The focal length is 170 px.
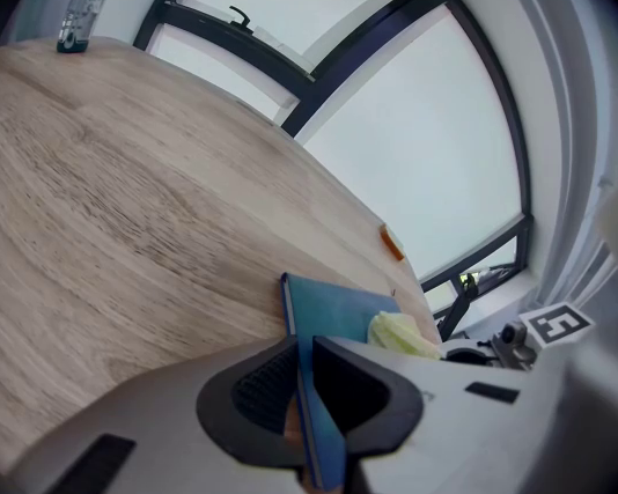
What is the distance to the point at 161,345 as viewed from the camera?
5.8 centimetres

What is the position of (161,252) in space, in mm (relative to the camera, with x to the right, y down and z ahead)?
(-83, 3, 81)

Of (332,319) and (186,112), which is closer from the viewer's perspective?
(332,319)

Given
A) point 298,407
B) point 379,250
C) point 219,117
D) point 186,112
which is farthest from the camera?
point 379,250

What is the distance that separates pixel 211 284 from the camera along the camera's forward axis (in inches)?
3.67

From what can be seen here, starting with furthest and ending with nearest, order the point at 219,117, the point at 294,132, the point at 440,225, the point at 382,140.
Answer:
the point at 440,225 → the point at 382,140 → the point at 294,132 → the point at 219,117

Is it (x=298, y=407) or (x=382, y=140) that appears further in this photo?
(x=382, y=140)

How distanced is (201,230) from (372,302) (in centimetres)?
18.5

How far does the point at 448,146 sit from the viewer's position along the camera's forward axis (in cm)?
73.7

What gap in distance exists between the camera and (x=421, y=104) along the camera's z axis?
62.4 cm

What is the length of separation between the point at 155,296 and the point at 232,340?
4.6 cm

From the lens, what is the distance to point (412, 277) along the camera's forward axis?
19.84 inches

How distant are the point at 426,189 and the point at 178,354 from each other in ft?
3.98

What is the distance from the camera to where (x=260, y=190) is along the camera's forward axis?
18.8cm

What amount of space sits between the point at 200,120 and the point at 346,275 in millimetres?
288

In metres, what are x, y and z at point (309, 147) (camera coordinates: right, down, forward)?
(0.005, -0.499, 0.808)

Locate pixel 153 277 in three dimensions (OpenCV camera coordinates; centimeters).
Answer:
(-8.0, 1.5, 7.1)

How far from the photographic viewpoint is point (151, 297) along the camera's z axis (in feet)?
0.21

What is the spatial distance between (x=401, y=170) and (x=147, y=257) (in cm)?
107.0

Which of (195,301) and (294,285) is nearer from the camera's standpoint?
(195,301)

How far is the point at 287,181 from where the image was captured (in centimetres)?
25.2

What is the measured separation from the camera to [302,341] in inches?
4.50

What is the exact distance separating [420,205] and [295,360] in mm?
1186
